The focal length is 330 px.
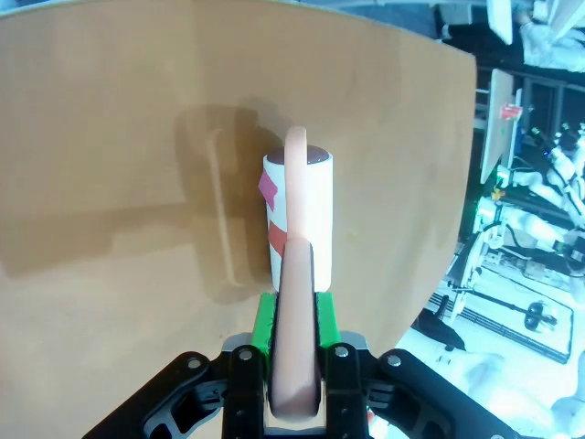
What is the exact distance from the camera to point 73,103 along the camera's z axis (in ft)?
0.377

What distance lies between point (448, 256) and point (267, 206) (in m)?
0.757

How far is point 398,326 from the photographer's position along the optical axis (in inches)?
23.69

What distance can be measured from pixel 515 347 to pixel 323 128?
13.018ft

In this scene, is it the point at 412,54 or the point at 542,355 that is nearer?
the point at 412,54

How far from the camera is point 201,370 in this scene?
3.77 inches

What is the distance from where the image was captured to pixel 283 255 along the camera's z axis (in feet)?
0.537

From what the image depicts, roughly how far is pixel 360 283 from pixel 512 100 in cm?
232.4

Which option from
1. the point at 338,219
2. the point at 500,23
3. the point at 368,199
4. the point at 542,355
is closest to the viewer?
the point at 338,219

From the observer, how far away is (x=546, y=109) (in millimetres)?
3019

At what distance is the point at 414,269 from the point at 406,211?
0.167 metres

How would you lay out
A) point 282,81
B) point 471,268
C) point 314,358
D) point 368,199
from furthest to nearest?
point 471,268, point 368,199, point 282,81, point 314,358

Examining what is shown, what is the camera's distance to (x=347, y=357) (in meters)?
0.100

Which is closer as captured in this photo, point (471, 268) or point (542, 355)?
point (471, 268)

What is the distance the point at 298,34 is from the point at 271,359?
0.668 feet

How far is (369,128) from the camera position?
1.024 feet

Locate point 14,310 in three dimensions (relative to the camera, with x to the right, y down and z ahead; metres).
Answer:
(-0.129, 0.040, 0.111)

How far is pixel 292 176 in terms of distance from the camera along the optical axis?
16.2 centimetres

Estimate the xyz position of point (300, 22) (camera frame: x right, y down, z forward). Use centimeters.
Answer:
(0.6, -14.1, 20.2)

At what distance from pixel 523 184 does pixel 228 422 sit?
258.4cm

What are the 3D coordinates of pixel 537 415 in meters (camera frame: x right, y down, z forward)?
(0.657, 0.508, 0.595)

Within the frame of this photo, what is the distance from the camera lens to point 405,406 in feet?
0.299

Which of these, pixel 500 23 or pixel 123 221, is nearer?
pixel 123 221
